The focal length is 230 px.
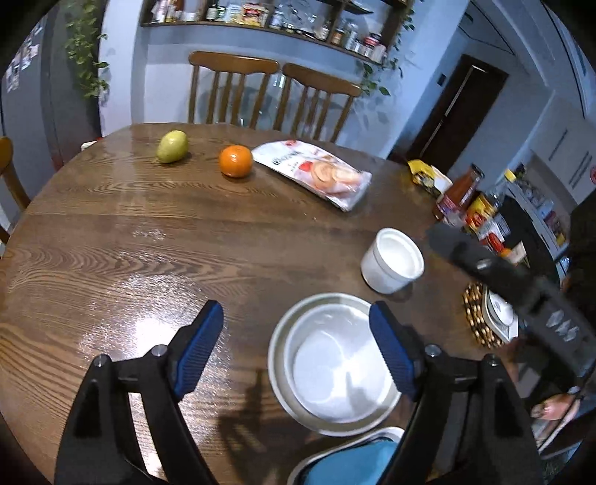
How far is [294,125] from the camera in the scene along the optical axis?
1.111m

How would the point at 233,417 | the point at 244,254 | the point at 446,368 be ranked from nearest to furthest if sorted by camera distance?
1. the point at 446,368
2. the point at 233,417
3. the point at 244,254

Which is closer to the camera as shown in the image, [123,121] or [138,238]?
[138,238]

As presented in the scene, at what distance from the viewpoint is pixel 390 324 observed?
9.2cm

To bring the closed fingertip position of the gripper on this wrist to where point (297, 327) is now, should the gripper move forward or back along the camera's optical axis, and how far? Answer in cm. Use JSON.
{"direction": "forward", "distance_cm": 5.9}

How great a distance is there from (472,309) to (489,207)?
10.78 inches

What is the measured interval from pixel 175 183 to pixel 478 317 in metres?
0.605

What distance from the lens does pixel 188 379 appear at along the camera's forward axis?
0.224 ft

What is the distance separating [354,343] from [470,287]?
1.165 ft

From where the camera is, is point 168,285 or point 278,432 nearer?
point 278,432

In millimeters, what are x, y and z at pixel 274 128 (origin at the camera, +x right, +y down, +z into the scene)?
(-129, -608, 1098)

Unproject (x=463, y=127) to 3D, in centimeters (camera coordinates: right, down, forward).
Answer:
(228.3, -161.6, 225.0)

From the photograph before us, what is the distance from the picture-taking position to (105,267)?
0.208m

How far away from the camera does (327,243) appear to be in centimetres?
34.9

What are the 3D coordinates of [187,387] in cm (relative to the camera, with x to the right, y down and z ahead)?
(-4.2, 5.4, 6.6)

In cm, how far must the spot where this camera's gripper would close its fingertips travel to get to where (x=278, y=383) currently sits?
8.1

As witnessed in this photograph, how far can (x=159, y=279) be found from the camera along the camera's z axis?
230 millimetres

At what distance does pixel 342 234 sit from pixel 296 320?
21.2cm

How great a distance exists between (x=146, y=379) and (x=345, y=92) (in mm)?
1302

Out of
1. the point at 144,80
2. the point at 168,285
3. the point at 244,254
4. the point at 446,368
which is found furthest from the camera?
the point at 144,80

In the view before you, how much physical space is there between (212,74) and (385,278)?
1.272 meters

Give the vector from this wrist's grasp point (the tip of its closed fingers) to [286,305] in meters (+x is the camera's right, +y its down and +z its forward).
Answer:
(-0.014, 0.039, 0.133)

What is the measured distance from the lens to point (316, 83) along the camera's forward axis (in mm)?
952

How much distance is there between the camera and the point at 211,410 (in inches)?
6.44

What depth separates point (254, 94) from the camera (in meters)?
1.062

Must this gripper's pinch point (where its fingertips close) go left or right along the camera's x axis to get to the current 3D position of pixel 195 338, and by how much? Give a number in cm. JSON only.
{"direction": "left", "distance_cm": 4.3}

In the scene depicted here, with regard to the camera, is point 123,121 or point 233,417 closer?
point 233,417
